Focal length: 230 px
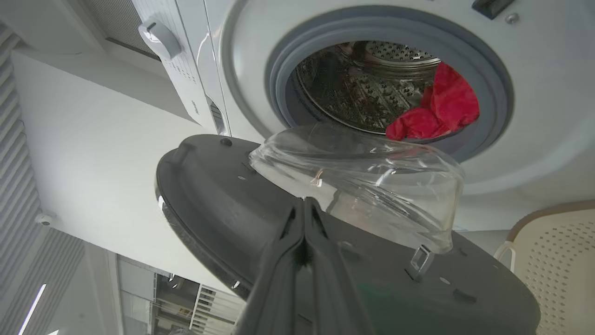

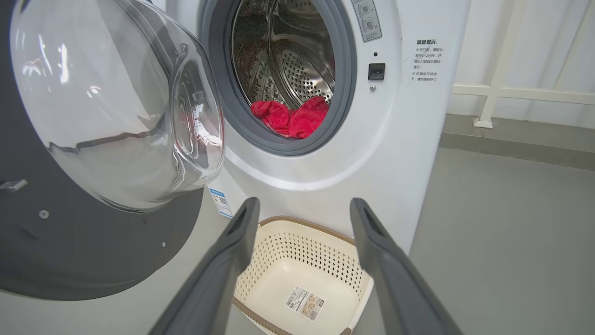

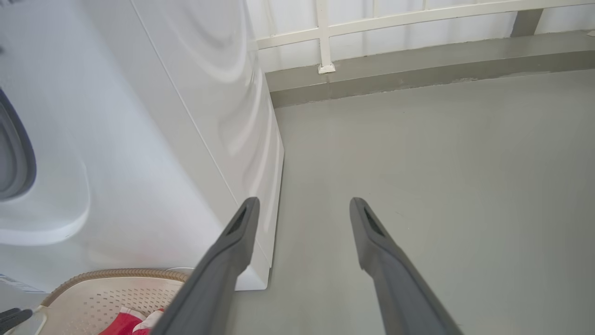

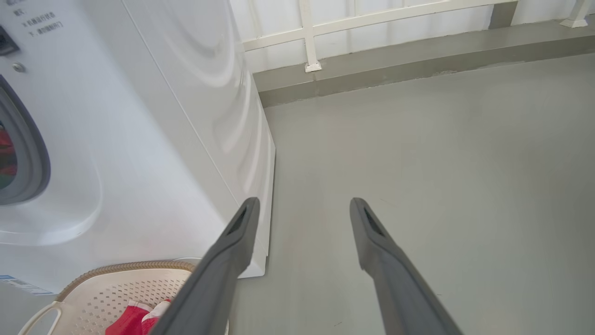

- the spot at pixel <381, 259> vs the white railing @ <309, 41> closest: the spot at pixel <381, 259>
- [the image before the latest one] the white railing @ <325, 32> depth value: 32 in
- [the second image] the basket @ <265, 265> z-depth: 22 in
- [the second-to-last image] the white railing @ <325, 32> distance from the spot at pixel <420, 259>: 31 in
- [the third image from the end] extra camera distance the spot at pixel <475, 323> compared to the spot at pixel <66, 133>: 10 in
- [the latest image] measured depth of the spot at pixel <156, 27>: 8 in
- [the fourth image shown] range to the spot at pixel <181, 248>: 14 in
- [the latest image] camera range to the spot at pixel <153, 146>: 8 in
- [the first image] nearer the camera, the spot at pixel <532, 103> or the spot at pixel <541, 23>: the spot at pixel <541, 23>
